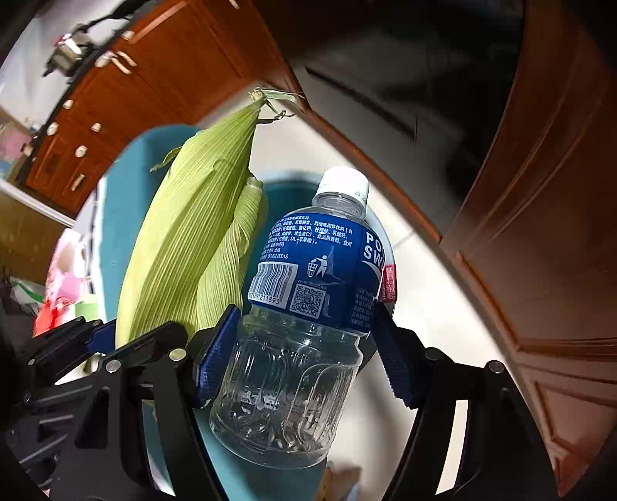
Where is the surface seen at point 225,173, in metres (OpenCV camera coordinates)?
(-0.040, -0.038, 0.111)

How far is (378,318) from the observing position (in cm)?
9.7

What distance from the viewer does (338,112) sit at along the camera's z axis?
1.723ft

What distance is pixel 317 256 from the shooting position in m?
0.092

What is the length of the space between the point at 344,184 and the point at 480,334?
59.7 cm

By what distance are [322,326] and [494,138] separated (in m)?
0.251

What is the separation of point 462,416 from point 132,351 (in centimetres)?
68.8

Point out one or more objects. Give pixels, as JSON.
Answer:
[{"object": "clear plastic bottle", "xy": [308, 315]}]

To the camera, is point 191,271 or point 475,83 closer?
point 191,271

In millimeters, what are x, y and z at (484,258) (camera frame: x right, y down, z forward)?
(309, 16, 324)

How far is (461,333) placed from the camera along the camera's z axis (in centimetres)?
47.5

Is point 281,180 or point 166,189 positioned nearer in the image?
point 166,189

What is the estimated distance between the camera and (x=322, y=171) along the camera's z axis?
2.458ft

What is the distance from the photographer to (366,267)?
9.7 centimetres

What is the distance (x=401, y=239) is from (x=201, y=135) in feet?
1.913

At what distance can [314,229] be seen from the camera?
0.317ft

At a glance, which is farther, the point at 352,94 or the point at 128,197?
the point at 352,94

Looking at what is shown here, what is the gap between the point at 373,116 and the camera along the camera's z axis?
0.388 meters
